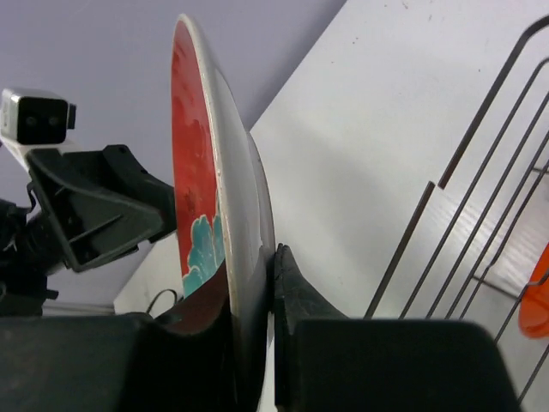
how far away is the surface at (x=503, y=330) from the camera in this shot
11.2in
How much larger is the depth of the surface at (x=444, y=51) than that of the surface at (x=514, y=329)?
5.1in
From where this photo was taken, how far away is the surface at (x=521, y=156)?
12.6in
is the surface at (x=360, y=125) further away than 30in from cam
No
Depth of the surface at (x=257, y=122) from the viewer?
25.3in
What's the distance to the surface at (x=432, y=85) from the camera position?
16.1in
